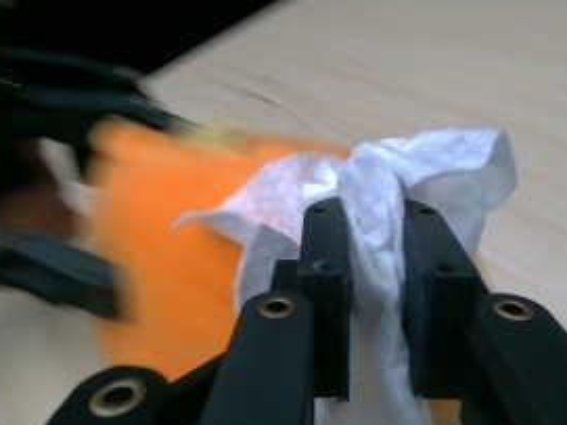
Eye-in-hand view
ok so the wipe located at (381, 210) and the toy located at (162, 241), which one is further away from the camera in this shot The toy
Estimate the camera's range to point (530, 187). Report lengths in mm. 230 millimetres
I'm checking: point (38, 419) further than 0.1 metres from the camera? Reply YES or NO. YES
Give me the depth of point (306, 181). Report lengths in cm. 10.8 centimetres
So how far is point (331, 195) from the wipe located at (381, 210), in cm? 1.4 centimetres
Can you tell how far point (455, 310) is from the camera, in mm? 69 millimetres
